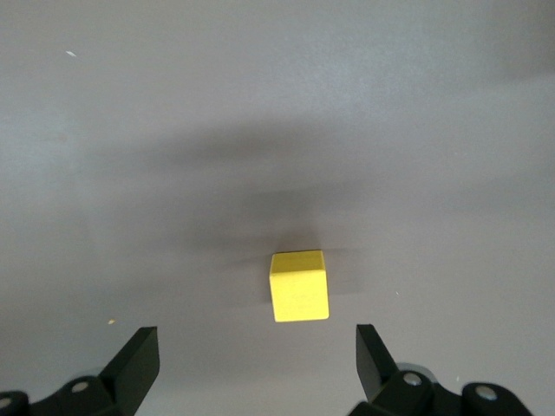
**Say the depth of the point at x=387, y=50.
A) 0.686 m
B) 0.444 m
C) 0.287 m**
C)

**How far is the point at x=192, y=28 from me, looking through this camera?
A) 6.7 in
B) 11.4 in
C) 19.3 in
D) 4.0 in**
B)

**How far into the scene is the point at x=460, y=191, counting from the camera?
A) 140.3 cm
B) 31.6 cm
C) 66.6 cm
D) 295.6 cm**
B)

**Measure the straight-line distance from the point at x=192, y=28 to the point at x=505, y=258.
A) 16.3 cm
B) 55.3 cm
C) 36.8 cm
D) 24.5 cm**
C)

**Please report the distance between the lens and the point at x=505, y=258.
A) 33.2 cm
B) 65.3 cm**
A)

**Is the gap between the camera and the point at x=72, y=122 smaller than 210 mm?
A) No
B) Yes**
A)

